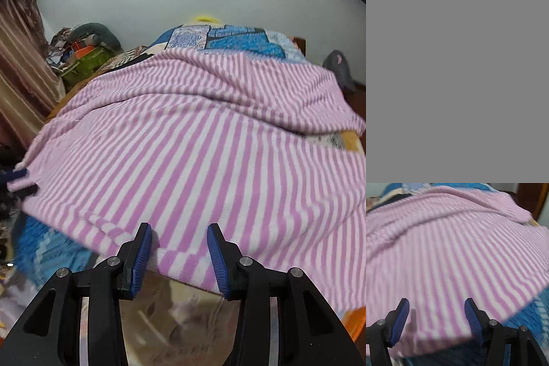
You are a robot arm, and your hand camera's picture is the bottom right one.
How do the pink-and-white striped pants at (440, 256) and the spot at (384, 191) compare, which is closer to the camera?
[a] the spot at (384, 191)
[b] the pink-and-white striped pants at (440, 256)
[b] the pink-and-white striped pants at (440, 256)
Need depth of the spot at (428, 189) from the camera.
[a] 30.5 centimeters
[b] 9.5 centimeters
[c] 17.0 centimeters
[a] 30.5 centimeters
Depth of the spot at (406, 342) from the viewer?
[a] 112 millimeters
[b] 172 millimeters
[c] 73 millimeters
[a] 112 millimeters
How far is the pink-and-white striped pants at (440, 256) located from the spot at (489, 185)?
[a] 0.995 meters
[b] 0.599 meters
[b] 0.599 meters
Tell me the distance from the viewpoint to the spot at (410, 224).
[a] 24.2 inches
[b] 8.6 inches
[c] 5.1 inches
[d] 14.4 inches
[b] 8.6 inches
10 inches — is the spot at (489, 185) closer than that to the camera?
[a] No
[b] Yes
[a] No
